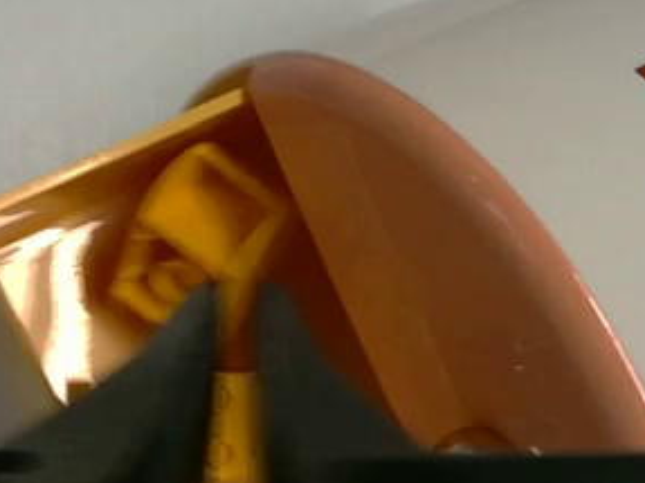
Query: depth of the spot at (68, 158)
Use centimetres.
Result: 38.1 centimetres.
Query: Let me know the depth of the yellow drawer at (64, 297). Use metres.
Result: 0.214 metres.
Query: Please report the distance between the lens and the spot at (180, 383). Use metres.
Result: 0.099 metres.
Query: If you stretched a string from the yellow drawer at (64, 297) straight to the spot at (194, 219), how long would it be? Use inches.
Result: 1.5 inches.
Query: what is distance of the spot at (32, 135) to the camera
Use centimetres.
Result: 37.6 centimetres.
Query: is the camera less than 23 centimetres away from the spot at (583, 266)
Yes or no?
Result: Yes.
